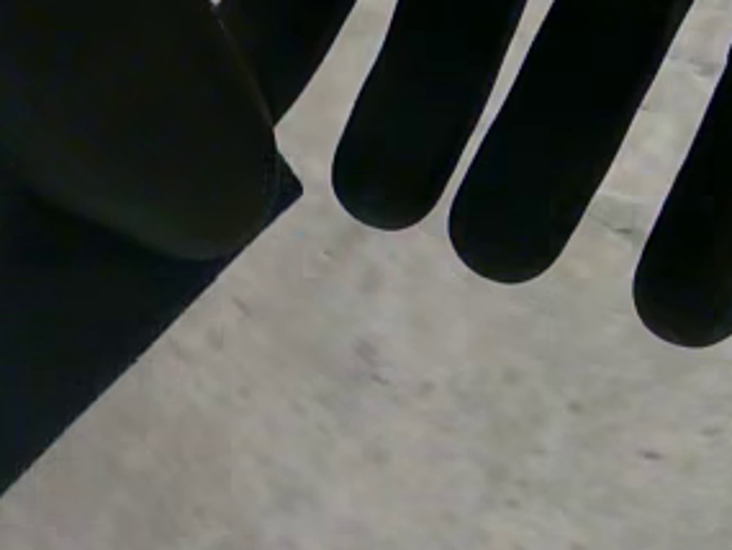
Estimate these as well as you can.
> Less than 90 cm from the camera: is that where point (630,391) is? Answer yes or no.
Yes
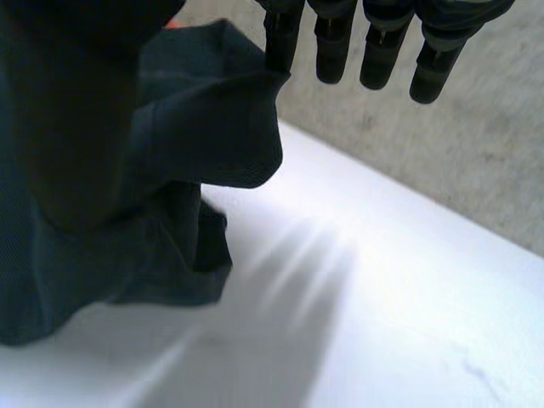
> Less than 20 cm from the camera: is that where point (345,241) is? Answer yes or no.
No
